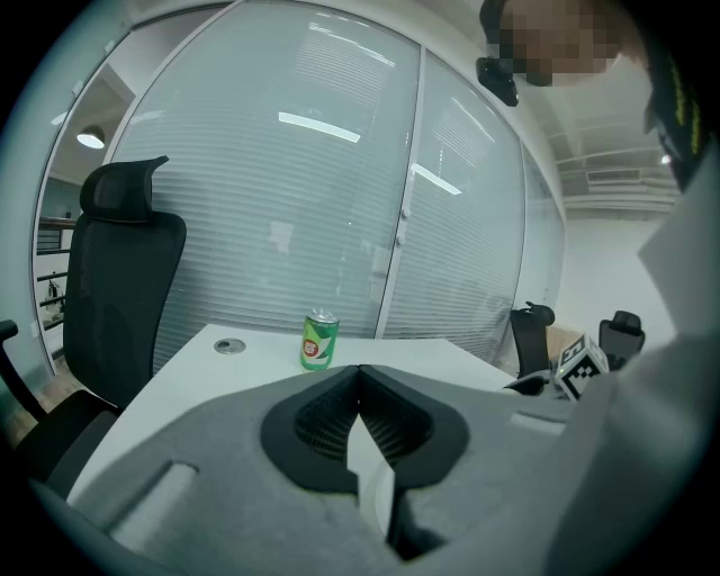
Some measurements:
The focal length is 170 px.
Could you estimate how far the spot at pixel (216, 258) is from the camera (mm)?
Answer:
381 millimeters
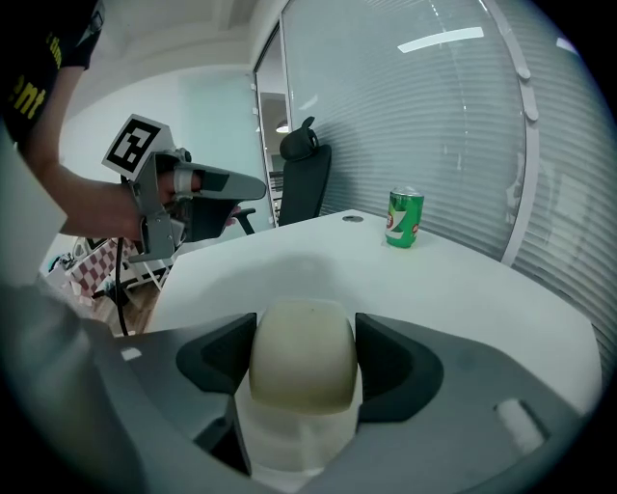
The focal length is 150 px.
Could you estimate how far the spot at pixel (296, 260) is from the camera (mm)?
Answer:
263 millimeters
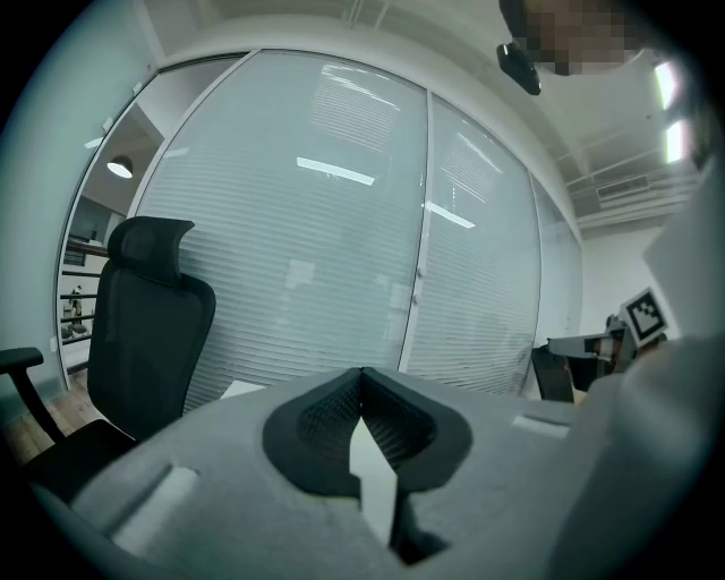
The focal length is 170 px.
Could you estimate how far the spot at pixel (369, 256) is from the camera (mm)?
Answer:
547 millimeters
